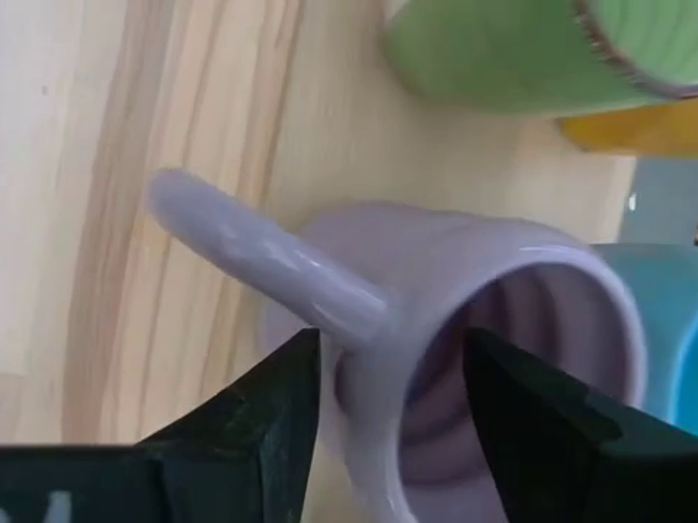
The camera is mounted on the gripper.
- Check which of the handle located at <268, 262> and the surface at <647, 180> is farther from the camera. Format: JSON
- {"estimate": "surface at <647, 180>"}
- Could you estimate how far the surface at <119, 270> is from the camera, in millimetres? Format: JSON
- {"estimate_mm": 299}
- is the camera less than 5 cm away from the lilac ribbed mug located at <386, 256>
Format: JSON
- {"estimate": false}
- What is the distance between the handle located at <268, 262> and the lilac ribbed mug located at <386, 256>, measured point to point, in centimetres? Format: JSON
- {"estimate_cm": 3.3}
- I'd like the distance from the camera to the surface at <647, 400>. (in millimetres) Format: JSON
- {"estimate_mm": 155}
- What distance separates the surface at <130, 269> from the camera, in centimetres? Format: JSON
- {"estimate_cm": 30.1}
